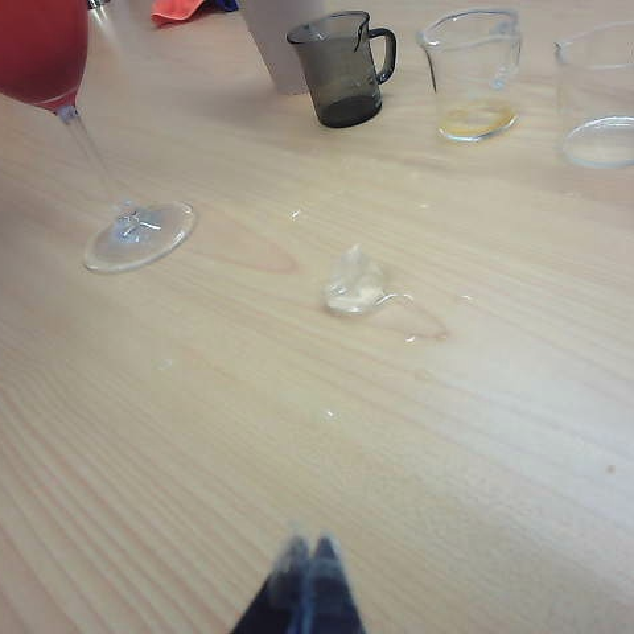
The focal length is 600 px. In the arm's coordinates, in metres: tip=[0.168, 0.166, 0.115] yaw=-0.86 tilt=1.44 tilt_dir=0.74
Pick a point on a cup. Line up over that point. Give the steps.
Cup: pixel (472, 46)
Spot straight below the gripper: below the image
Gap right in the image ≈ 0.058 m
Gap up in the image ≈ 0.331 m
Image right, in the arm's axes = (cos(yaw), sin(yaw)) = (cos(-0.86), sin(-0.86)) = (0.652, -0.758)
Image up, in the arm's axes = (-sin(yaw), cos(yaw)) = (0.758, 0.652)
Move = gap right * image right + gap up * image up = 0.058 * (0.652, -0.758) + 0.331 * (0.758, 0.652) = (0.289, 0.172) m
New position = tip + move = (0.168, 0.166) + (0.289, 0.172) = (0.457, 0.338) m
Length of the move = sqrt(0.289^2 + 0.172^2) = 0.336 m
Lined up to begin with (within 0.02 m)? 0.336 >= 0.02, so no
